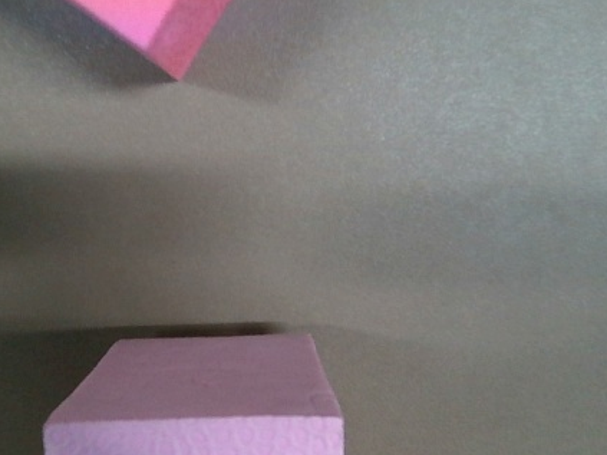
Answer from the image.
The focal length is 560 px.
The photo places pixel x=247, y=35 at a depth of 17.5 cm.
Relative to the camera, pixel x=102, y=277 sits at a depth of 18.1 cm.
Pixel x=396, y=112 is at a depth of 18.2 cm.
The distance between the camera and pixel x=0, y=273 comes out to 17.8 cm.
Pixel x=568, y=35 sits 18.3 cm from the camera.
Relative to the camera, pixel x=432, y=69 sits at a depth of 18.1 cm.
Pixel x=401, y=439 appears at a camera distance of 19.7 cm.
